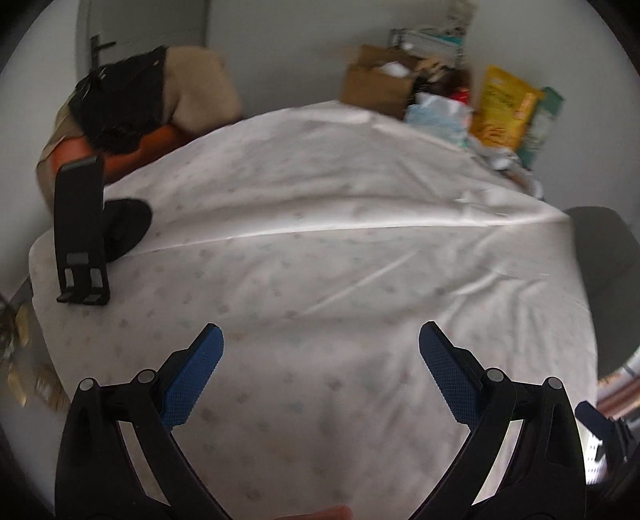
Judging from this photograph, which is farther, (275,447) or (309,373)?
(309,373)

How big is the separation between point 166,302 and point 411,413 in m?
0.183

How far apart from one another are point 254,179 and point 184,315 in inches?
6.57

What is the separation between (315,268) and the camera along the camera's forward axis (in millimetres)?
191

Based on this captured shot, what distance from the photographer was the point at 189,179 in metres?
0.241

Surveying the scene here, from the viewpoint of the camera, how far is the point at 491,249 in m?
0.245

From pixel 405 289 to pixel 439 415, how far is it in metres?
0.104

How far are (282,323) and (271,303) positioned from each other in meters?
0.017

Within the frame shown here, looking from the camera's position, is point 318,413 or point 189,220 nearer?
point 318,413

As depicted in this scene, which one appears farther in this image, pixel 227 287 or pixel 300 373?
pixel 227 287

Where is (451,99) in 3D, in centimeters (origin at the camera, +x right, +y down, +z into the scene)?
(36.2, -43.1, 50.3)

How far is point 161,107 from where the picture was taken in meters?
0.370

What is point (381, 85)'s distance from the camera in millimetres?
471

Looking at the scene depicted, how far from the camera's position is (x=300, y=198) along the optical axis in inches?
9.48

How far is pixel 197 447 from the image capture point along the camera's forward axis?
94mm

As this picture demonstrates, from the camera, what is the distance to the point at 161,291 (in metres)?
0.154

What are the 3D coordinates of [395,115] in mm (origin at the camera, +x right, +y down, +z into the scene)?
(182, -337, 504)
